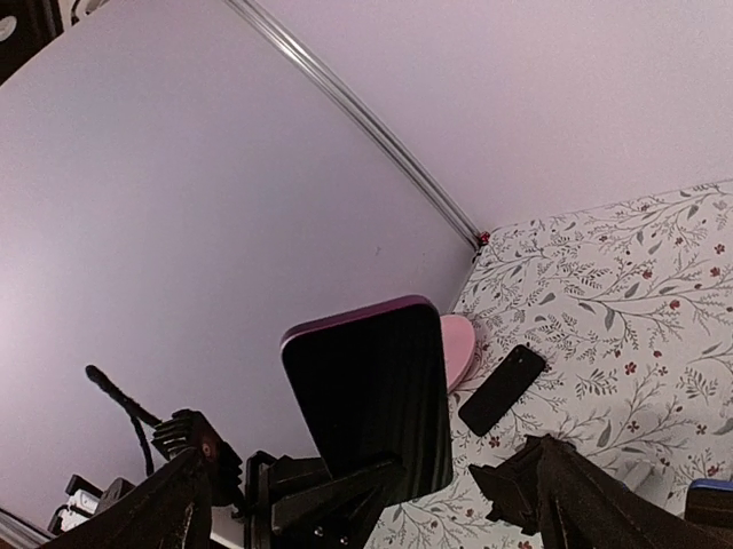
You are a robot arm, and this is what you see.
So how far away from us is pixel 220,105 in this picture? 0.630 metres.
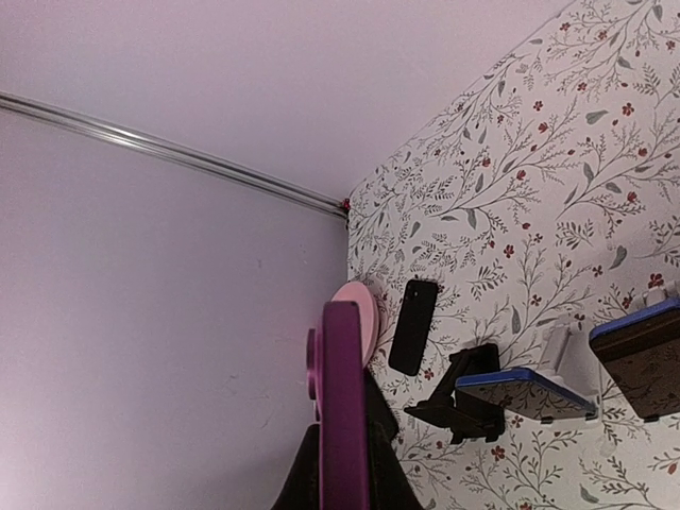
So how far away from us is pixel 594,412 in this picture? 0.258 metres.
